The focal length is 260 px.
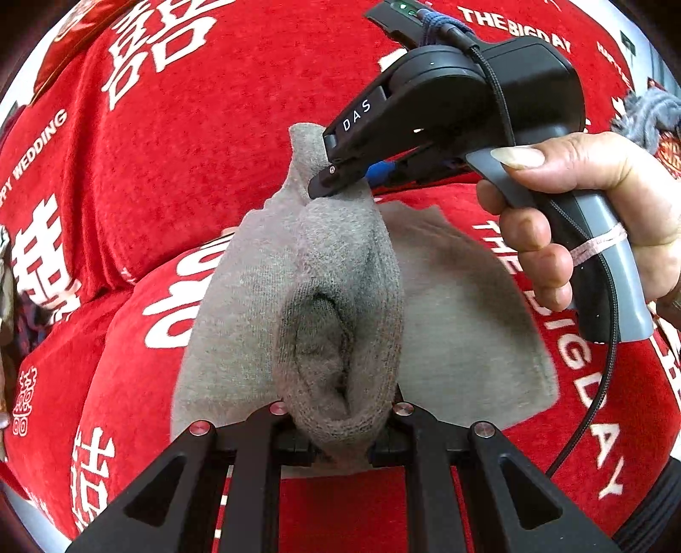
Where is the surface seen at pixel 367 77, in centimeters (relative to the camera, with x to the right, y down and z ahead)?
(3.0, -26.4, 24.4)

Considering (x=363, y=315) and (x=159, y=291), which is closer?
(x=363, y=315)

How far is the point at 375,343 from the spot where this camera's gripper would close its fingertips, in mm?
45

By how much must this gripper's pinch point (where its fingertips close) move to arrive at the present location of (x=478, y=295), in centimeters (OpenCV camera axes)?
(9.5, -3.2, 3.7)

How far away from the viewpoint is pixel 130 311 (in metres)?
0.306

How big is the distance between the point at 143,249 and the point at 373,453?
1.479 feet

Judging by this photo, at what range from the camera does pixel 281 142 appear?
0.918 ft

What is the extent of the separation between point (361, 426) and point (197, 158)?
0.347 metres

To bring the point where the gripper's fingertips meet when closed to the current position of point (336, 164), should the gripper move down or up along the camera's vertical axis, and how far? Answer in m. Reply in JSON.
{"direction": "up", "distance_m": 0.095}

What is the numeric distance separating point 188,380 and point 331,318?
0.341ft

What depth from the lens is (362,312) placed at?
97mm

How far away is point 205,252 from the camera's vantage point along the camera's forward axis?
357 millimetres

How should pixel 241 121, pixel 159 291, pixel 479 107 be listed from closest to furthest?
pixel 479 107, pixel 241 121, pixel 159 291

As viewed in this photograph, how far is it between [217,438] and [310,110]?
1.077 ft

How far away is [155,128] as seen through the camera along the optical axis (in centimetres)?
23.3

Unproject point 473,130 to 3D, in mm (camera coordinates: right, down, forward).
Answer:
(50, -62, 78)

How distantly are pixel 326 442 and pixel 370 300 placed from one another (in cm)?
5.4

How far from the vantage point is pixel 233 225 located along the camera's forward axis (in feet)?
1.177

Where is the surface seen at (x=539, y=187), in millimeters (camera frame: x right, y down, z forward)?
(65, -34, 64)

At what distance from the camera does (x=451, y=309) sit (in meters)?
0.164

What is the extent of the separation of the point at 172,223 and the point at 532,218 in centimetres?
41.0

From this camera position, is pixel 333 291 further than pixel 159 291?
No

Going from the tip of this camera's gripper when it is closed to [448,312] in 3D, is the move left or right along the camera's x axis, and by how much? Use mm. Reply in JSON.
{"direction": "right", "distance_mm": 70}

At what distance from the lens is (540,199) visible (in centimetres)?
7.4

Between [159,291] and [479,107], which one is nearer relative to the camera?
[479,107]

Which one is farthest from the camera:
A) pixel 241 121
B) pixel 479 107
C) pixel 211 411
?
pixel 241 121

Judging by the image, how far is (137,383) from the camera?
0.662 ft
